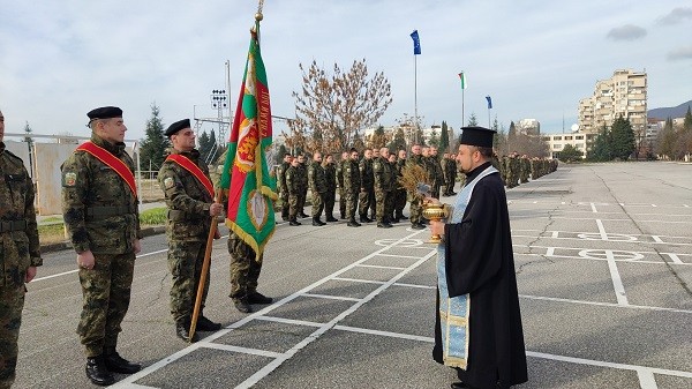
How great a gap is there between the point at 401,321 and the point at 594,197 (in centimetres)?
1763

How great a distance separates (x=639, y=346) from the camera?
14.2ft

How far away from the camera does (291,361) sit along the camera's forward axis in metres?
4.06

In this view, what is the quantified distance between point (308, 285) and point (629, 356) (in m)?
3.83

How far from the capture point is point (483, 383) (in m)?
3.32

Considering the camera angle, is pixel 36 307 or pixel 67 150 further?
pixel 67 150

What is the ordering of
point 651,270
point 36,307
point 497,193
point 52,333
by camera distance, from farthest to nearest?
point 651,270
point 36,307
point 52,333
point 497,193

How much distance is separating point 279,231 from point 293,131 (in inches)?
567

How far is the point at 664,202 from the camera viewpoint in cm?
1727

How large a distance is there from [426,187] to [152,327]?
10.5 ft

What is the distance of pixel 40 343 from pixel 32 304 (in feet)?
5.19

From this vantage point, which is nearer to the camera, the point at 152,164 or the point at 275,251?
the point at 275,251

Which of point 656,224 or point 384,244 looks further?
point 656,224

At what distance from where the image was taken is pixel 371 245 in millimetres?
9688

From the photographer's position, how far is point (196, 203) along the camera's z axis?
4504mm

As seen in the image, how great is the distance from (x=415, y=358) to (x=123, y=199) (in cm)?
280

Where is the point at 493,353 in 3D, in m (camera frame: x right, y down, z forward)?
(1.02, 1.11, 3.35)

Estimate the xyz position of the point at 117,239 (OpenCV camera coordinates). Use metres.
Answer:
(-1.85, 0.36, 3.88)

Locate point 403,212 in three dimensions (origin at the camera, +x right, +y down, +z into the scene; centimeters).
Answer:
(181, 59, 1529)

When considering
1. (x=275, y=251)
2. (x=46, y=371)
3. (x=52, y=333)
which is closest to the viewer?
(x=46, y=371)

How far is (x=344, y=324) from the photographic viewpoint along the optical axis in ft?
16.3

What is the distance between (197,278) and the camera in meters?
4.82

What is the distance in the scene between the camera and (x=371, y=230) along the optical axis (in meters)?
11.9
